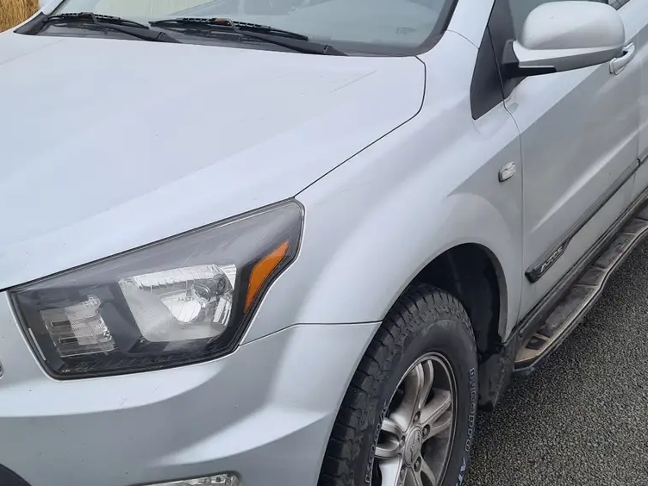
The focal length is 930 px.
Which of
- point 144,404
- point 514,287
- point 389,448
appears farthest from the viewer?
point 514,287

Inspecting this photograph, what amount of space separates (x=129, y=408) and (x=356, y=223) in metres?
0.58

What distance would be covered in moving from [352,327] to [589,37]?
112 centimetres

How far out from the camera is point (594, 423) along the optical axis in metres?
3.03

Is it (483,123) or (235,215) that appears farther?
(483,123)

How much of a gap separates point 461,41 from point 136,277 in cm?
114

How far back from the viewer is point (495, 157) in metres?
2.35

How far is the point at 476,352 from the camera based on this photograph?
2.54 m

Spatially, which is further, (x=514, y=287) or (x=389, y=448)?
(x=514, y=287)

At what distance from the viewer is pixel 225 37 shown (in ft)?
8.74

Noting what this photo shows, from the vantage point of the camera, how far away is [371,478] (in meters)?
2.11

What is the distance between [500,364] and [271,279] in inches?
42.9

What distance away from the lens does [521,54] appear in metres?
2.44

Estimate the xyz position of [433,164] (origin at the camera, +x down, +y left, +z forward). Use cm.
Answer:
(-18, -26, 214)

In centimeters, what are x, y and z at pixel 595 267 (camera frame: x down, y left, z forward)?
(9, -99, 339)

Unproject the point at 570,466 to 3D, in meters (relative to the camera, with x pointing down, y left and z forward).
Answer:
(0.66, -0.73, 2.80)

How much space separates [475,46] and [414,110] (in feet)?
1.16

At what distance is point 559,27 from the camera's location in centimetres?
240

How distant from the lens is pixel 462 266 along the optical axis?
7.94 ft

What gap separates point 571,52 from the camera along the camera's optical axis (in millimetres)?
2458

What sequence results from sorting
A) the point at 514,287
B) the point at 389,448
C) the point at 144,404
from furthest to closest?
the point at 514,287 > the point at 389,448 > the point at 144,404

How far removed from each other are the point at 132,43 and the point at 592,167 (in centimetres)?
152

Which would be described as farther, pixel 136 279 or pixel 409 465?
pixel 409 465
